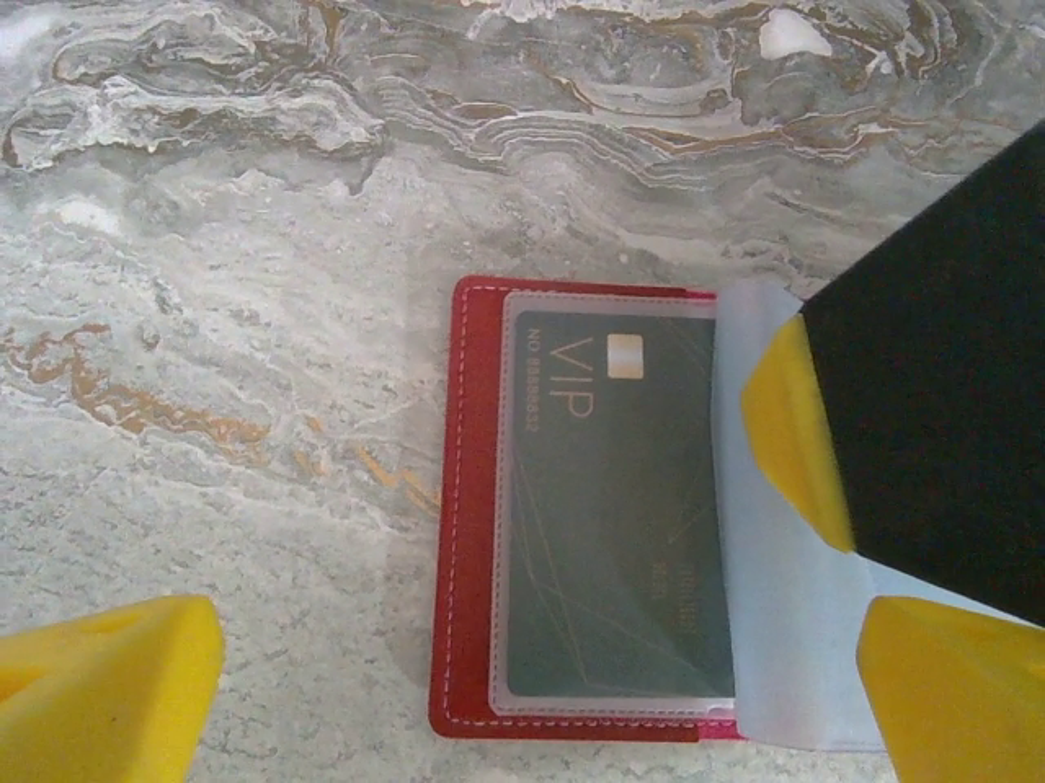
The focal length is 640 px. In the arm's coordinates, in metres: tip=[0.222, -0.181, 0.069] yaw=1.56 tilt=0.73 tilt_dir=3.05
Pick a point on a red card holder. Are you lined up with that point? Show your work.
Red card holder: at (462, 713)
Spot straight below the gripper: (522, 612)
Offset right in the image ≈ -0.013 m
Offset up in the image ≈ -0.021 m
Image right, in the arm's axes = (cos(yaw), sin(yaw)) = (cos(1.56), sin(1.56)) = (0.011, 1.000)
Image up, in the arm's axes = (-sin(yaw), cos(yaw)) = (-1.000, 0.011)
Move = offset right * image right + offset up * image up = -0.013 * (0.011, 1.000) + (-0.021) * (-1.000, 0.011) = (0.021, -0.013) m
New position = tip + move = (0.222, -0.181) + (0.021, -0.013) = (0.243, -0.194) m
Length of the move = sqrt(0.021^2 + (-0.013)^2) = 0.025 m
Lined up (within 0.02 m)? 0.025 >= 0.02, so no
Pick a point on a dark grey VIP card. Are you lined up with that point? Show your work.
Dark grey VIP card: at (614, 604)
Spot straight below the gripper: (522, 612)
Offset right in the image ≈ 0.021 m
Offset up in the image ≈ 0.001 m
Image right, in the arm's axes = (cos(yaw), sin(yaw)) = (cos(1.56), sin(1.56)) = (0.011, 1.000)
Image up, in the arm's axes = (-sin(yaw), cos(yaw)) = (-1.000, 0.011)
Move = offset right * image right + offset up * image up = 0.021 * (0.011, 1.000) + 0.001 * (-1.000, 0.011) = (-0.001, 0.021) m
New position = tip + move = (0.222, -0.181) + (-0.001, 0.021) = (0.221, -0.160) m
Length of the move = sqrt((-0.001)^2 + 0.021^2) = 0.021 m
Lined up (within 0.02 m)? 0.021 >= 0.02, so no
